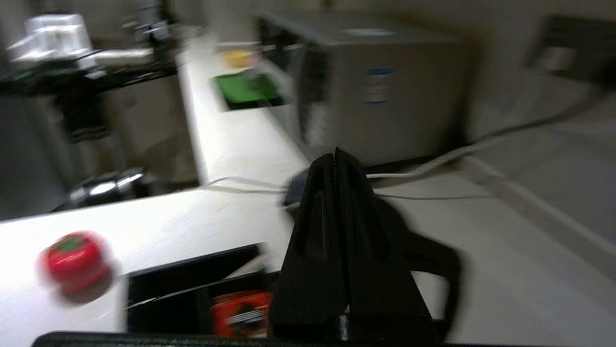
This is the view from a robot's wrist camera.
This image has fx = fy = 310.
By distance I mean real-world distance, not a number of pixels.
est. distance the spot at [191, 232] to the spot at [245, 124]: 0.415 metres
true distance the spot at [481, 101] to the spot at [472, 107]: 0.026 metres
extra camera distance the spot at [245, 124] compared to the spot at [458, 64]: 0.238 metres
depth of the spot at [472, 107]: 0.676 metres
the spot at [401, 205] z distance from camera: 0.613 metres
